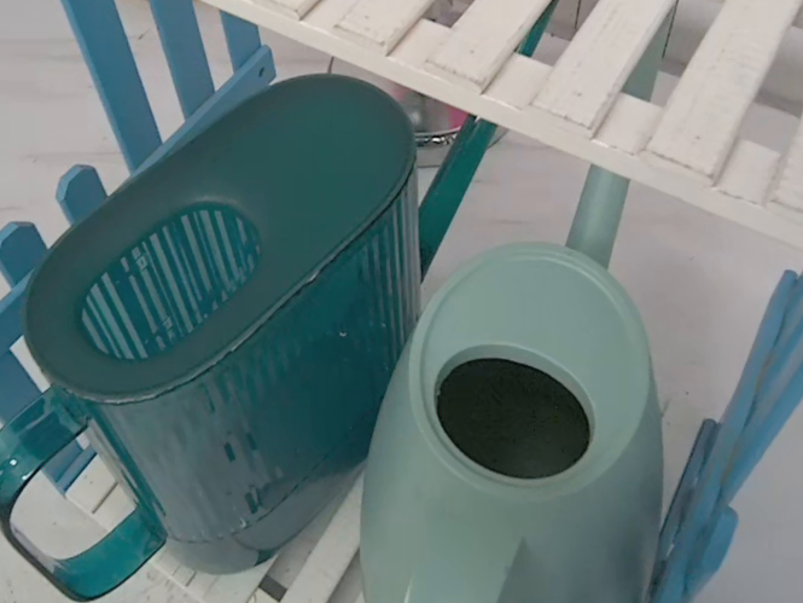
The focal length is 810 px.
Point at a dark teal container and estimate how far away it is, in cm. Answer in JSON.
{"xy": [197, 375], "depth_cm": 26.6}
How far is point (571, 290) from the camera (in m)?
0.283
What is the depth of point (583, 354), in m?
0.273
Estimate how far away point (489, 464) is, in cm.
29.4
